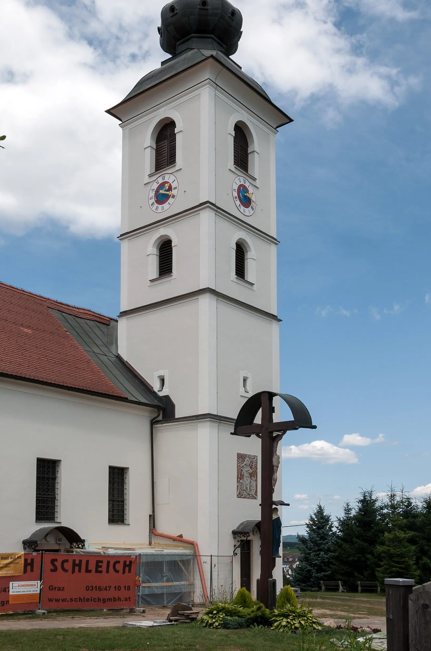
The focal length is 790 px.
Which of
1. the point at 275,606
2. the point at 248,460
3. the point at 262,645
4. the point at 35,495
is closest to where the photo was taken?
the point at 262,645

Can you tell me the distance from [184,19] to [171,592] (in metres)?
22.8

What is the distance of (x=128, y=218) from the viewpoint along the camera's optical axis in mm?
30941

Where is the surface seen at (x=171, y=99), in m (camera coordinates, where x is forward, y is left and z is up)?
(30.35, 1.70, 8.81)

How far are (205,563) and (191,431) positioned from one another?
4189 mm

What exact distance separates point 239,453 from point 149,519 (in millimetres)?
3713

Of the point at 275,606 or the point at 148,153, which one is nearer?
the point at 275,606

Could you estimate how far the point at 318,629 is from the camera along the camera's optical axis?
50.9 feet

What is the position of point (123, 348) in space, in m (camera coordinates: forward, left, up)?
(29.58, 3.45, -0.85)

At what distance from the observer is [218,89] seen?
2964 cm

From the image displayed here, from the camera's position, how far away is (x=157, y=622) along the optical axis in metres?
16.1

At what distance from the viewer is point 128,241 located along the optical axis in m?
30.7

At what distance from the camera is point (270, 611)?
1632 cm

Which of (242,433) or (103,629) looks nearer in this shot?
(103,629)

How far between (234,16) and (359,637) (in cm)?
2875

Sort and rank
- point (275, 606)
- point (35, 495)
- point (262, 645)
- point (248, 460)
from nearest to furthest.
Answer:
point (262, 645), point (275, 606), point (35, 495), point (248, 460)

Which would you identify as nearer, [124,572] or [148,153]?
[124,572]

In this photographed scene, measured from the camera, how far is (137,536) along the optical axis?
2576 centimetres

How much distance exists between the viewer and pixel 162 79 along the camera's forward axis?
99.3 ft

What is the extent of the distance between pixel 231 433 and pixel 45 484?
5.72m

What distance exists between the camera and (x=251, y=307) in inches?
1146

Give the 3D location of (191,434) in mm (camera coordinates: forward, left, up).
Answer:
(26192, 793, -3599)

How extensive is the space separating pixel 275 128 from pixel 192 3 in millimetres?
6248
